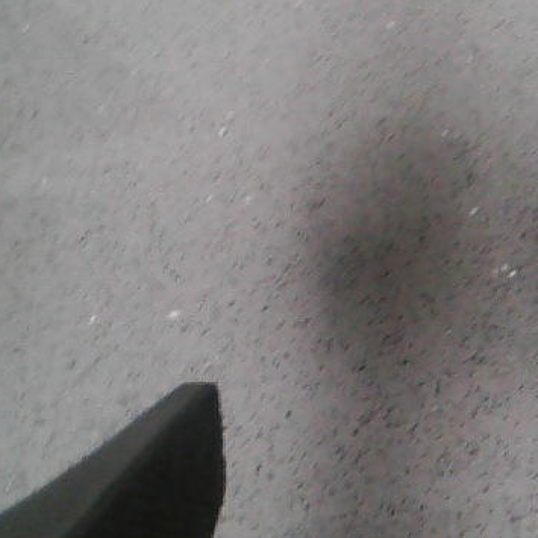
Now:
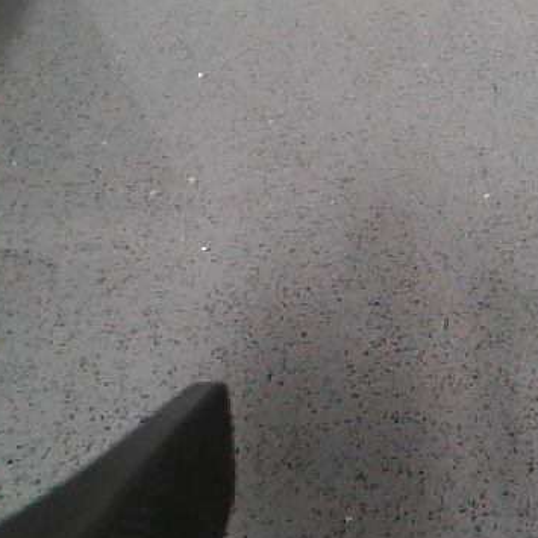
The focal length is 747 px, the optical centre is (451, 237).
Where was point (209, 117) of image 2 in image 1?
[155, 131]
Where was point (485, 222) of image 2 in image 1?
[473, 247]
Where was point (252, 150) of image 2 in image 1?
[206, 173]
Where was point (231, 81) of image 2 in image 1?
[172, 74]
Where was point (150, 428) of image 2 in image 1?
on the gripper
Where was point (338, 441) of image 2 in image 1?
out of view
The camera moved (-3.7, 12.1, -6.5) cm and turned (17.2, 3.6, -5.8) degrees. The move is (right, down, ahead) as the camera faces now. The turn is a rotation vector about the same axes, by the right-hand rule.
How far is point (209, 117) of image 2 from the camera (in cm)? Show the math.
Same point in image 1: (155, 131)
Lens distortion: small
Without the rotation = (155, 131) rotated by (-17.2, -3.6, 5.8) degrees = (101, 324)
Disparity in y = 324 - 117 = 207 px
Pixels from centre = 324 - 237 = 87 px
Depth = (focal length * move down - pixels from centre * move ahead) / disparity = (747 * 12.1 - 87 * (-6.5)) / 207 = (9038.7 - (-565.5)) / 207 = 9604.2 / 207 = 46.4 cm
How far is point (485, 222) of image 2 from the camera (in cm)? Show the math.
Same point in image 1: (473, 247)
Lens distortion: small
Without the rotation = (473, 247) rotated by (-17.2, -3.6, 5.8) degrees = (413, 479)
Disparity in y = 479 - 222 = 257 px
Pixels from centre = 479 - 237 = 242 px
Depth = (focal length * move down - pixels from centre * move ahead) / disparity = (747 * 12.1 - 242 * (-6.5)) / 257 = (9038.7 - (-1573)) / 257 = 10611.7 / 257 = 41.3 cm
